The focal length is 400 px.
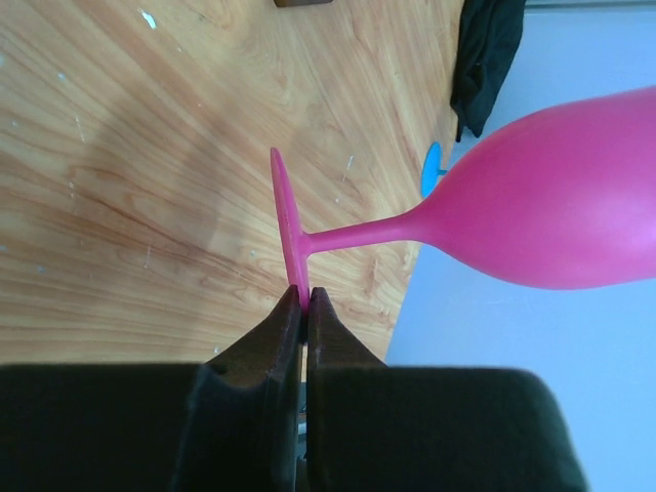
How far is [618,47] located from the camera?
2.024 feet

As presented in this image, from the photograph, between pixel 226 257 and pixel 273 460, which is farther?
pixel 226 257

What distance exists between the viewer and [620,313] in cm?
51.3

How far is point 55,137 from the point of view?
0.129 meters

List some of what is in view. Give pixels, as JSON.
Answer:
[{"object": "pink wine glass", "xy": [543, 195]}]

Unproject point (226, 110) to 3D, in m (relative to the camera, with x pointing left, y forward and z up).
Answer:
(0.047, 0.190, 0.064)

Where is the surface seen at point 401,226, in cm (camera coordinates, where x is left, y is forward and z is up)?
(-3.1, 16.4, 0.7)

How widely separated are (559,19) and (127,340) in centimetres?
81.0

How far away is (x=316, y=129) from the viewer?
0.861ft

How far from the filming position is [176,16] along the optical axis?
0.155 metres

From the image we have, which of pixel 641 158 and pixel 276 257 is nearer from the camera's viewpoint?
pixel 641 158

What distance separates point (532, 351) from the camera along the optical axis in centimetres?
53.9

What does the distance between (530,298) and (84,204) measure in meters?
0.569

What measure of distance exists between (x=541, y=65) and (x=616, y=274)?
25.84 inches

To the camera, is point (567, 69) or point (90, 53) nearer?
point (90, 53)

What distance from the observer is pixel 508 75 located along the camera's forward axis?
2.206 feet

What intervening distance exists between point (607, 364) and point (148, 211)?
0.571 meters

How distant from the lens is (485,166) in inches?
5.90
